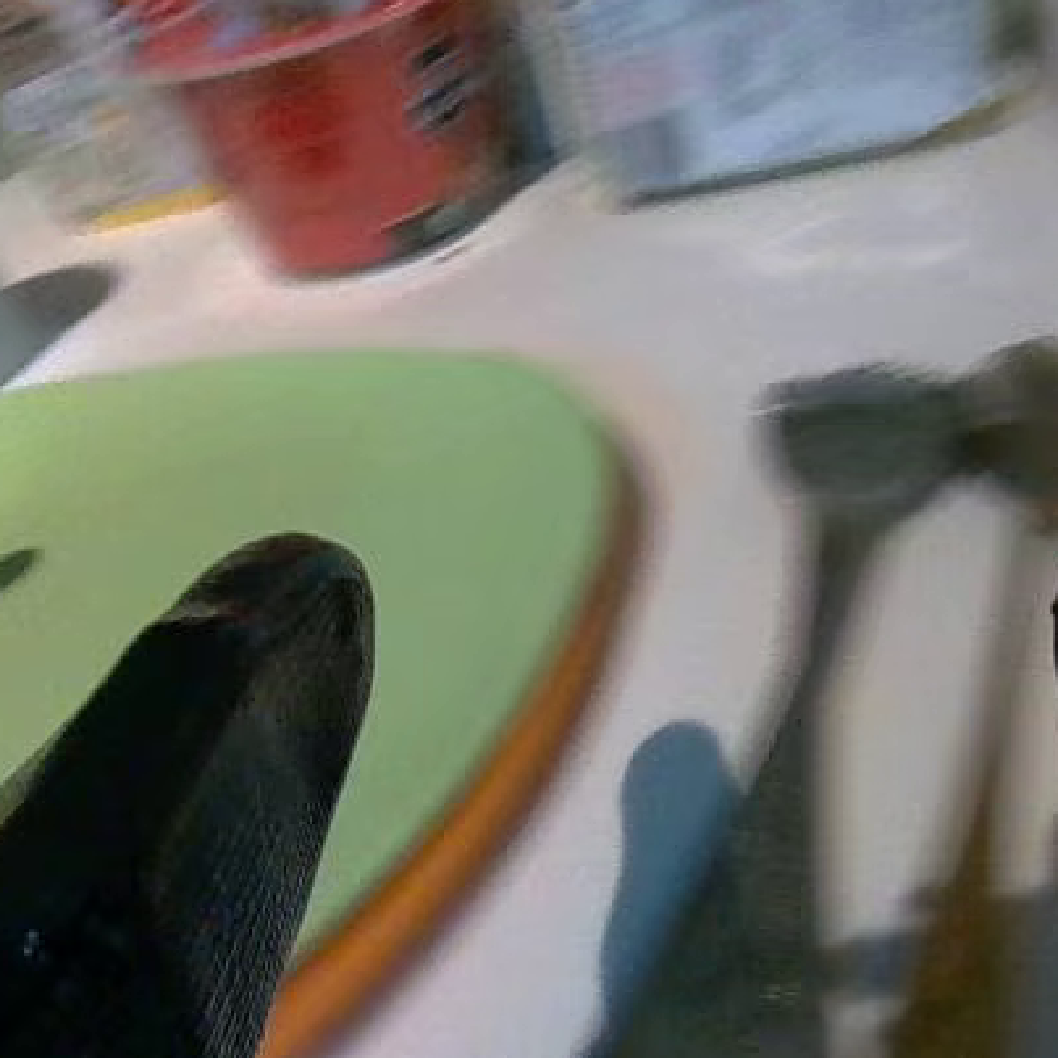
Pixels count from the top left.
Wider than 6.7 cm? I mean the red container at (350, 129).
[1] Yes
[2] No
=> [1]
Guess how far the red container at (350, 129) is from the lens.
[1] 35.2 cm
[2] 68.8 cm
[3] 18.0 cm
=> [1]
